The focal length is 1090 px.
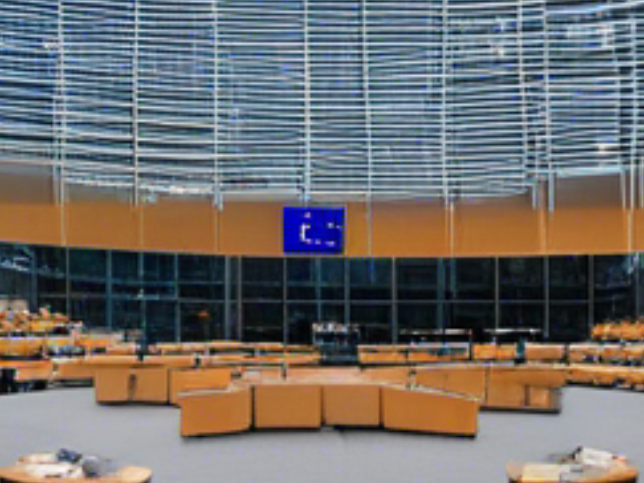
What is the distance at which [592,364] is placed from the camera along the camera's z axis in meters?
21.9

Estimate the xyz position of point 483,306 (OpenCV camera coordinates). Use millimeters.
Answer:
(4422, 1774, 29515)

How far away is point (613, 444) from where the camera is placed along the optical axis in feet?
40.4

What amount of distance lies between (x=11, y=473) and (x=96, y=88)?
21.9 metres

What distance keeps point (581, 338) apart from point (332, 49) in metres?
10.3

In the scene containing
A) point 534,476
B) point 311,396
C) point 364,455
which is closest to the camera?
point 534,476

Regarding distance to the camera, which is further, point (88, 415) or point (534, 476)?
point (88, 415)

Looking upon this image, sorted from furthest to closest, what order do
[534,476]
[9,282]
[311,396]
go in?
1. [9,282]
2. [311,396]
3. [534,476]

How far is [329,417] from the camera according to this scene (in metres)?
14.4

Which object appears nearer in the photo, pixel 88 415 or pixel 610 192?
pixel 88 415

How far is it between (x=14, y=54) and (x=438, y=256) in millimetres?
12255

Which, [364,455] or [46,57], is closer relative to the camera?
[364,455]

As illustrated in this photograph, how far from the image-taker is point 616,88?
92.5 feet

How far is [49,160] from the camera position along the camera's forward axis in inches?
1108

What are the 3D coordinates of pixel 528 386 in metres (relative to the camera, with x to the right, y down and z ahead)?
(3.17, 2.21, 16.52)

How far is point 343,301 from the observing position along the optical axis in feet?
98.3

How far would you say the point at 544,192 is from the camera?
1142 inches

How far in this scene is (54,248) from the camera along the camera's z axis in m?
27.9

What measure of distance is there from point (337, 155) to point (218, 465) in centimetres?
1959

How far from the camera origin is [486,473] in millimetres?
10354

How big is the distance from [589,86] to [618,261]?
4.67m

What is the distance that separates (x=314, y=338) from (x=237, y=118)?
6.34m

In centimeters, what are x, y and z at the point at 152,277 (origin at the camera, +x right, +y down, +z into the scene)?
(-451, 96, 2915)
